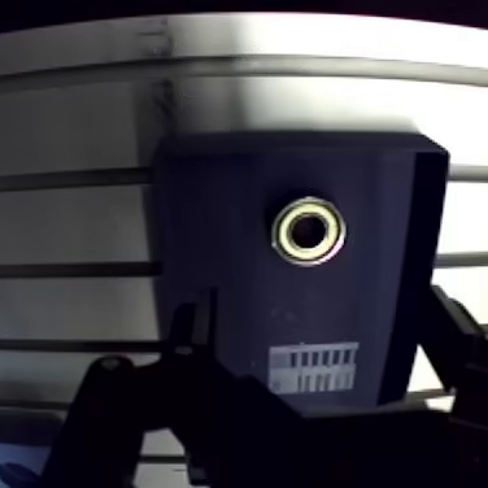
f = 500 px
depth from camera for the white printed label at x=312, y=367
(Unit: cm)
27.5 centimetres
